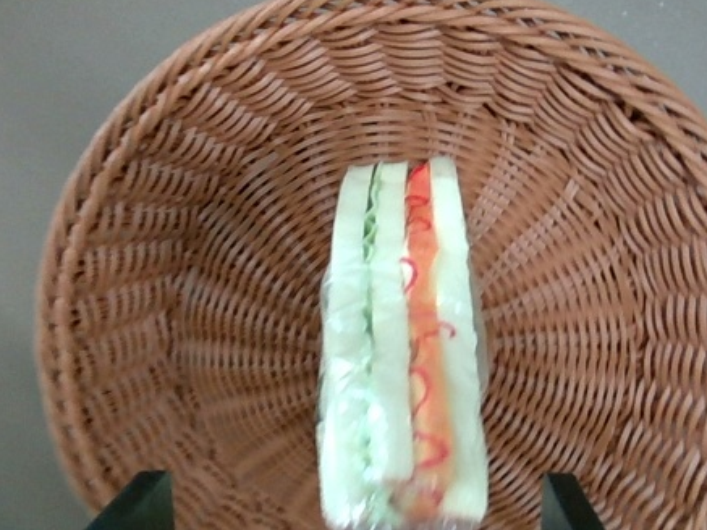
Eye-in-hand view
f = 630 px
<question>Depth to the spot at pixel (x=581, y=464), please.</question>
<answer>0.283 m</answer>
<question>Give a pixel on the sandwich, and its distance along the optical axis in m.</question>
<answer>(x=402, y=354), 0.197 m</answer>
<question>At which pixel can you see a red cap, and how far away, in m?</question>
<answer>No red cap in view, so I can't say.</answer>
<question>How far would I have to move to get from the spot at pixel (x=599, y=16) to the spot at pixel (x=618, y=378) in a straight line?</question>
<answer>0.162 m</answer>
